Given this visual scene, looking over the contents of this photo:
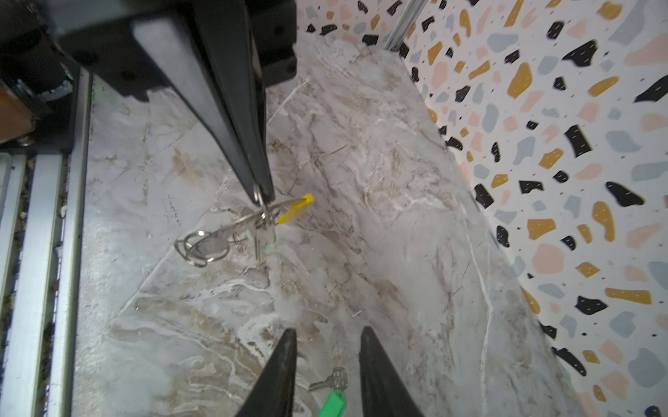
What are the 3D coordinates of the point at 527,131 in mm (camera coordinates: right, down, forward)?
(426, -149, 498)

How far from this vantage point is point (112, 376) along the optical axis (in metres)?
0.228

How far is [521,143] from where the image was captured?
51.0cm

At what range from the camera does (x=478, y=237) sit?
1.708ft

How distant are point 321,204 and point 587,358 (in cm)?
58.6

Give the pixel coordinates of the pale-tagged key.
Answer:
[265,235]

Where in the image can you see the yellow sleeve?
[296,209]

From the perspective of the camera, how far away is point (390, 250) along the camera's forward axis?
416mm

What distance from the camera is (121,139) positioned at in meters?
0.322

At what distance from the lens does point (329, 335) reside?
1.048 ft

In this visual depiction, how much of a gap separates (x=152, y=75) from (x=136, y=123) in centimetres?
28.8

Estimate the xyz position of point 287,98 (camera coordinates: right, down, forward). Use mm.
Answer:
(-83, -203, 473)

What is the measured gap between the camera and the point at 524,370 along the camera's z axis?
1.379ft

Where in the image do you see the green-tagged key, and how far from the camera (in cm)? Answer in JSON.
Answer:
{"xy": [333, 398], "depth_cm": 28.8}

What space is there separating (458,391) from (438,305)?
11.4cm

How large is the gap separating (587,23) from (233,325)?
728 mm

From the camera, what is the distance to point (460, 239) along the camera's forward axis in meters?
0.496

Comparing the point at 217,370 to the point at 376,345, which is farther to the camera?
the point at 217,370

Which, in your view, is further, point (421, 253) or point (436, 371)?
point (421, 253)

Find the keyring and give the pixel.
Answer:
[206, 261]

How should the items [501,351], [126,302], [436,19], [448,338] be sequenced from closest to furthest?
[126,302] < [448,338] < [501,351] < [436,19]
